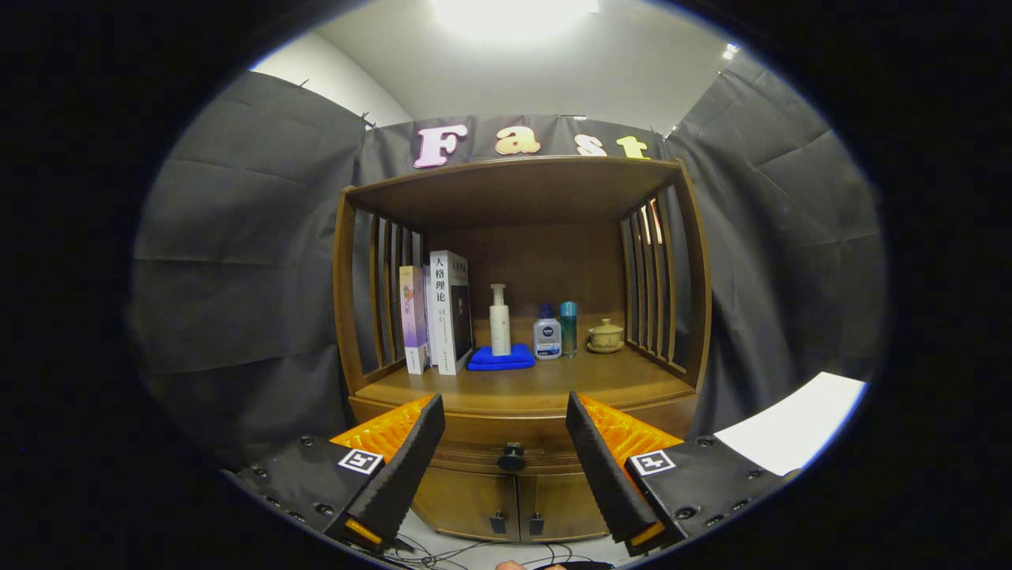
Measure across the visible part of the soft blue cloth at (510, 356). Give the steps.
Actual size ≈ 12.4 cm
Opposite edges: (471, 359), (532, 355)
Size in the image = √((532 − 471)² + (359 − 355)²) = 61 px
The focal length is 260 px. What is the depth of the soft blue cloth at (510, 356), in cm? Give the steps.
Depth = focal length × actual size ÷ size in the image = 260 × 12.4 ÷ 61 = 52.9 cm
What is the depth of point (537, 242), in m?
0.666
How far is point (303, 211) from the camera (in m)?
0.739
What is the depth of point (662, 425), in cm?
28.4
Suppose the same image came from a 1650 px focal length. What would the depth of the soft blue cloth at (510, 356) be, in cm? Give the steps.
Depth = focal length × actual size ÷ size in the image = 1650 × 12.4 ÷ 61 = 335.4 cm
